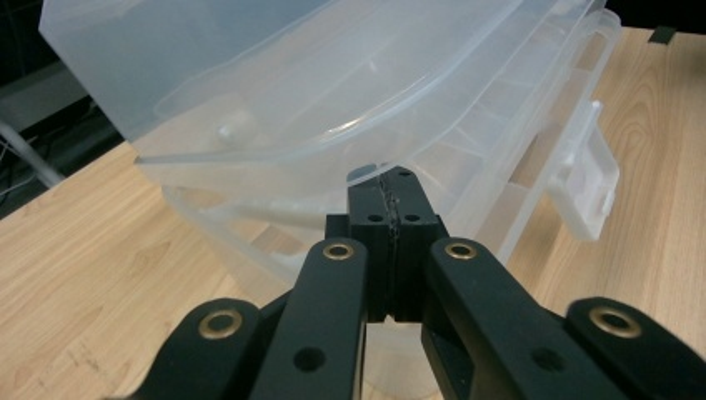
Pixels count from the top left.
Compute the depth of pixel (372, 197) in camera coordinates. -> Its depth is about 100 mm.
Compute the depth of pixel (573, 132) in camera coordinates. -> Its depth is about 202 mm.
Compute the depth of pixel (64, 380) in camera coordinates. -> Its depth is about 236 mm.
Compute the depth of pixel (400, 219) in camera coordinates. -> Its depth is about 88 mm.
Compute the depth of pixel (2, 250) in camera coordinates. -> Its depth is about 323 mm.
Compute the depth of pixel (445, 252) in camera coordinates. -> Its depth is about 77 mm.
